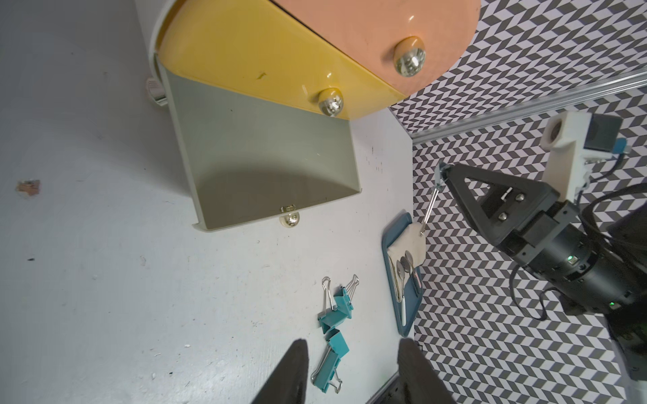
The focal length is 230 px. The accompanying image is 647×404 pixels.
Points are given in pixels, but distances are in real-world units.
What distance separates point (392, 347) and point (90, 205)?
645 millimetres

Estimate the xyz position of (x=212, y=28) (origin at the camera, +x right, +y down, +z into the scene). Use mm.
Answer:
(-65, -89, 114)

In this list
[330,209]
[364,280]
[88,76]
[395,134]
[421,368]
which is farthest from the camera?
[395,134]

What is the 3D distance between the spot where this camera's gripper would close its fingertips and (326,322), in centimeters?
30.5

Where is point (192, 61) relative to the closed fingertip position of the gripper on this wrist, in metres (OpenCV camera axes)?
(-0.086, -0.134, 0.034)

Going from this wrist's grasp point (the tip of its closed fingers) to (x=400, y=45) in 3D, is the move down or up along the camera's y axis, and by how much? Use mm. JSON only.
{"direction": "up", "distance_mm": 164}

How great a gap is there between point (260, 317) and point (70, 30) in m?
0.297

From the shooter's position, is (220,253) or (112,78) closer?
(112,78)

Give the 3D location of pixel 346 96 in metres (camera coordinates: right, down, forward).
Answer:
(0.004, -0.111, 0.223)

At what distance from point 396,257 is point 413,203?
0.321 meters

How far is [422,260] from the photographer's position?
786mm

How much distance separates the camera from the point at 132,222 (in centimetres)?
19.4

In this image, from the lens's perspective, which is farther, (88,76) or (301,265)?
(301,265)

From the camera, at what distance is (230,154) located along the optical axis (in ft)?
0.646

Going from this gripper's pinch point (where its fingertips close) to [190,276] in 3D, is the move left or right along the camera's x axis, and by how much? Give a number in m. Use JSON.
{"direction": "left", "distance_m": 0.154}

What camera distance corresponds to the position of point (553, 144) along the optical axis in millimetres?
224

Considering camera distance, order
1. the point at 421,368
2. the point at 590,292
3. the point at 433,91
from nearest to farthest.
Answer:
the point at 421,368
the point at 590,292
the point at 433,91

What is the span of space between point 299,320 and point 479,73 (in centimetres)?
70.6

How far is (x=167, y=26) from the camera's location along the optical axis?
0.372 feet

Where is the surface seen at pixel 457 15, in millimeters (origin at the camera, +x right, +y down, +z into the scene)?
(75, -124, 148)

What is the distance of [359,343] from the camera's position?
48.3 cm

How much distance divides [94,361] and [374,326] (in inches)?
18.80

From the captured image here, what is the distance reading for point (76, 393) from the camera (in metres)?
0.163

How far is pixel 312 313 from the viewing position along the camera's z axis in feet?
1.227

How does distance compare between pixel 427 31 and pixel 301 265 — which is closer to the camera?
pixel 427 31

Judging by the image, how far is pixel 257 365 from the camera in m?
0.284
